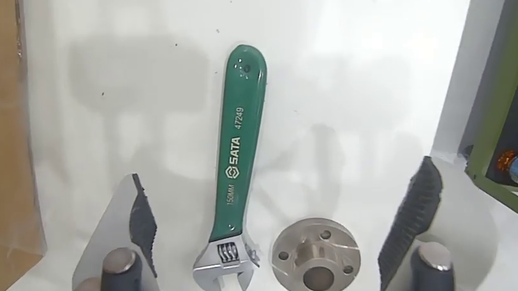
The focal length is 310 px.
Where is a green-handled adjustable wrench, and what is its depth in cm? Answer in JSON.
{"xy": [229, 252], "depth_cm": 19.6}
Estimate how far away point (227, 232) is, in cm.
19.1
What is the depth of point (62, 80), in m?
0.171
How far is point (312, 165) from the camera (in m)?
0.181
